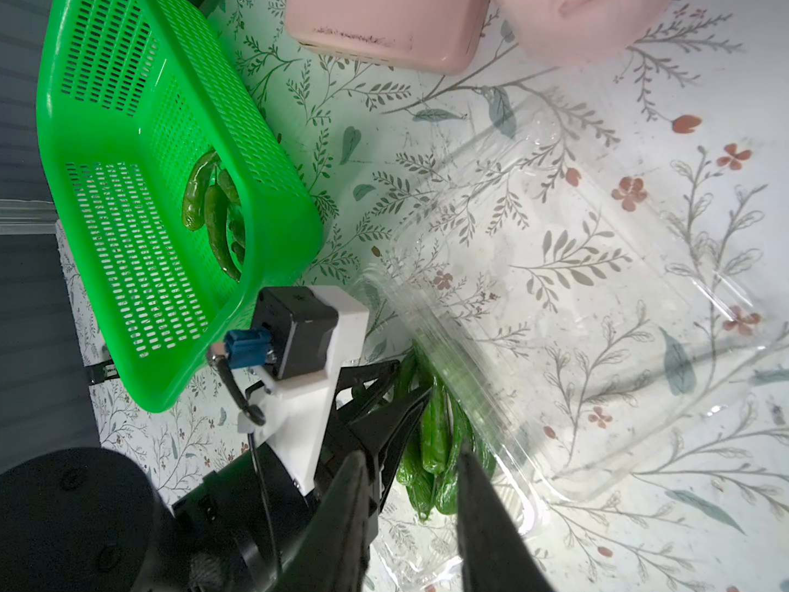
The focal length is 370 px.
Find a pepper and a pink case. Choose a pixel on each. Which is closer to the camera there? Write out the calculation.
Pepper: at (196, 185), depth ≈ 39.3 cm
Pink case: at (385, 3), depth ≈ 24.6 cm
Comparison: 24.6 < 39.3
Answer: pink case
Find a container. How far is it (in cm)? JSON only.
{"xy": [560, 292], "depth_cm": 23.0}
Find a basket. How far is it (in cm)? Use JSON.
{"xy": [141, 92], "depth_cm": 44.9}
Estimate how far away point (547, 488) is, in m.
0.245
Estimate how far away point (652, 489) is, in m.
0.213
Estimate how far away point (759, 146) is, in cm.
17.7
